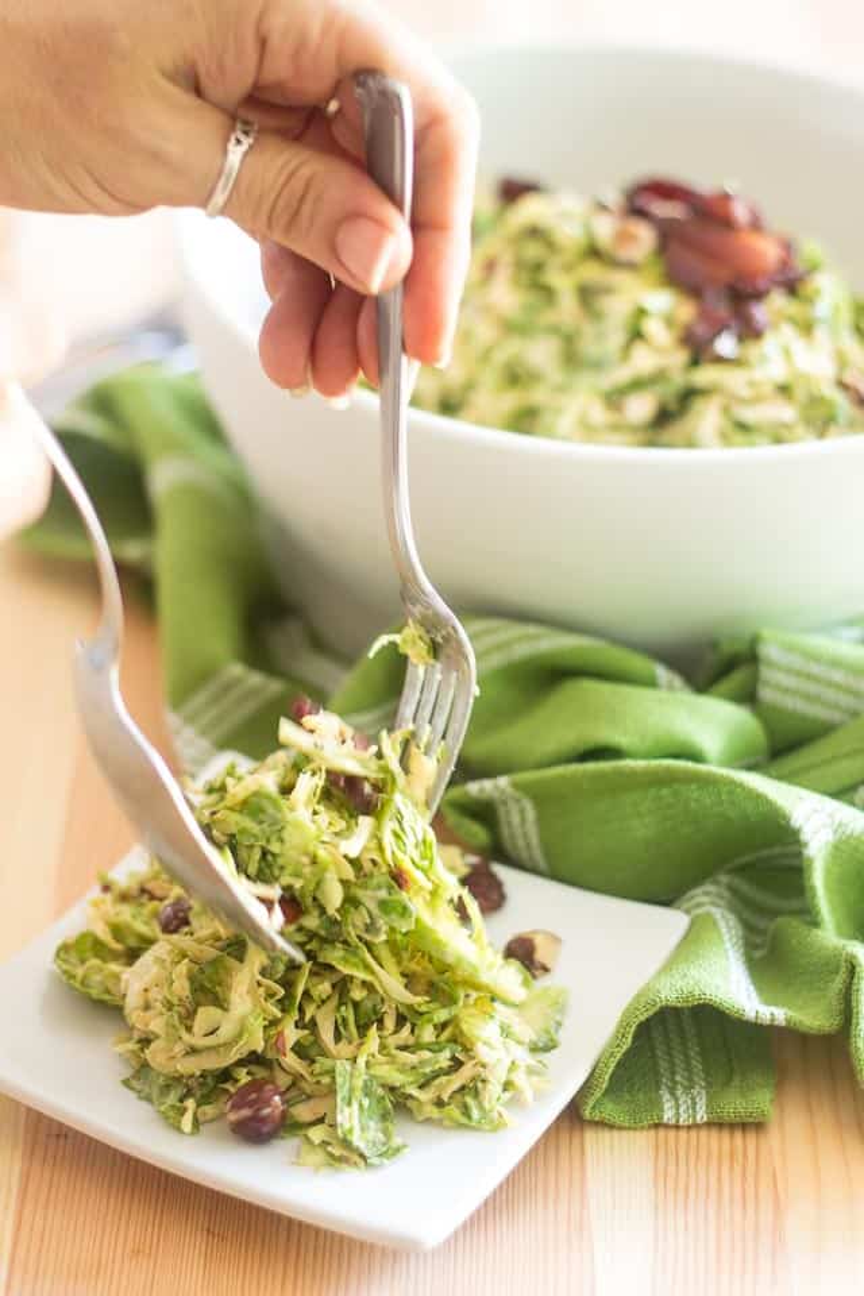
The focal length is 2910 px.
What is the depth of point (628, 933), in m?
0.74
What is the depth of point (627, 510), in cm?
78.0
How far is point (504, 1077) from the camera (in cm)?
67.4
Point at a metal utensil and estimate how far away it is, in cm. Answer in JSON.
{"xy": [421, 601], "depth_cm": 71.0}
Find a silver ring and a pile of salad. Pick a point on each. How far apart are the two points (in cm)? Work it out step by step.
Silver ring: at (231, 164), depth ≈ 67.8 cm
Pile of salad: at (355, 976), depth ≈ 67.9 cm
Offset in the image plane ≈ 19.2 cm
Depth offset = 67.9 - 67.8 = 0.1 cm
Straight-line distance = √(offset in the image plane² + depth offset²) = √(19.2² + 0.1²) = 19.2 cm
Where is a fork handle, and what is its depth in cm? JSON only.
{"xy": [392, 355], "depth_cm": 68.7}
